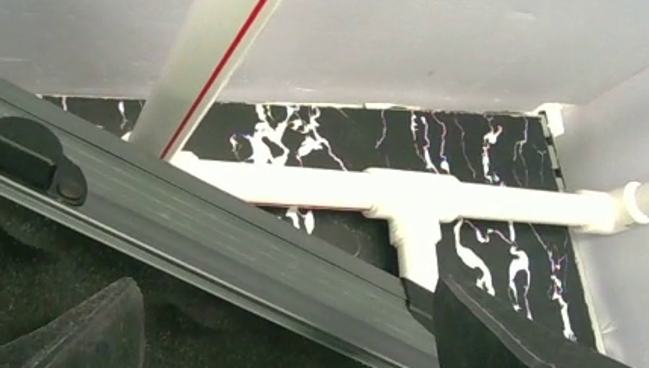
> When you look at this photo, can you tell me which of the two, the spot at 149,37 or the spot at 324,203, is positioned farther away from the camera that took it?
Of the two, the spot at 149,37 and the spot at 324,203, the farther is the spot at 324,203.
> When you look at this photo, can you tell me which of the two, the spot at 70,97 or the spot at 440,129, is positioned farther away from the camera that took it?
Of the two, the spot at 70,97 and the spot at 440,129, the farther is the spot at 440,129.
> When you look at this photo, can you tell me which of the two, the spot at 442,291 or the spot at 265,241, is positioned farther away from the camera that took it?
Of the two, the spot at 442,291 and the spot at 265,241, the farther is the spot at 265,241.
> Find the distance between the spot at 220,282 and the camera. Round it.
The camera sees the spot at 220,282 at a depth of 0.16 metres.
